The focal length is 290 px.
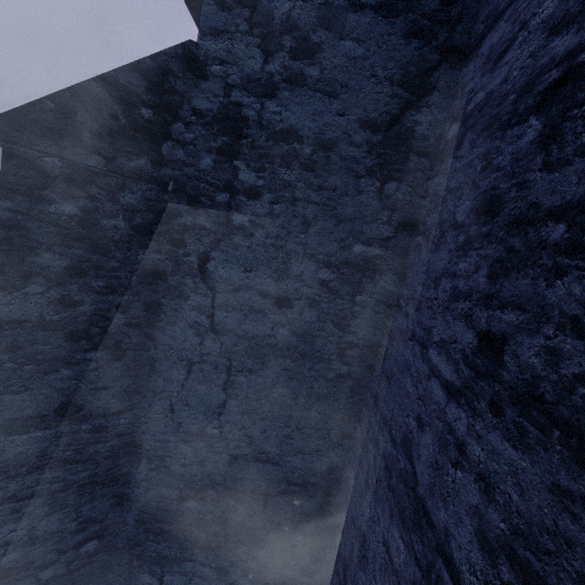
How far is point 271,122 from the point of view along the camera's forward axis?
2.75 meters

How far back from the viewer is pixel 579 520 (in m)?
0.91

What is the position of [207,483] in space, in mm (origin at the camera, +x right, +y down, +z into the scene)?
(-979, 2194, 3352)

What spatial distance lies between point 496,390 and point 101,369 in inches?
130

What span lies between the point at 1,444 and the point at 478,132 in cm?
469

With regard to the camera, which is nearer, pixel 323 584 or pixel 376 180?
pixel 376 180

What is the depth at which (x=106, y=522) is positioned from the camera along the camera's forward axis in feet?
11.2

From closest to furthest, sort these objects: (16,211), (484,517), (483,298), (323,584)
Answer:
1. (484,517)
2. (483,298)
3. (16,211)
4. (323,584)

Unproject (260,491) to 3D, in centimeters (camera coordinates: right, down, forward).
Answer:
(-37, 226, 333)

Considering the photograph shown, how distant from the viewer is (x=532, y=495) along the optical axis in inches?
42.3

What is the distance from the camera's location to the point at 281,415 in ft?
10.5

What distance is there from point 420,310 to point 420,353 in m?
0.36

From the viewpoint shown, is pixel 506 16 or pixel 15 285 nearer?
pixel 506 16

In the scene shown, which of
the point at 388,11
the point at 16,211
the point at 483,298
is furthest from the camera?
the point at 388,11

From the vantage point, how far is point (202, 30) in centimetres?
264

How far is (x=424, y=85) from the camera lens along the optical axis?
2658mm

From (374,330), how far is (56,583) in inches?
178

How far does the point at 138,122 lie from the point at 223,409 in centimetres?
290

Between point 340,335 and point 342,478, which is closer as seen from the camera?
point 340,335

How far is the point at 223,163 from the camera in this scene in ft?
9.23

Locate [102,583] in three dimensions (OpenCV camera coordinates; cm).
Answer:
(-232, 357, 358)

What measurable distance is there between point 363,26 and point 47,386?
4.35m

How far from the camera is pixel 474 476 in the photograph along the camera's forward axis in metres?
1.37
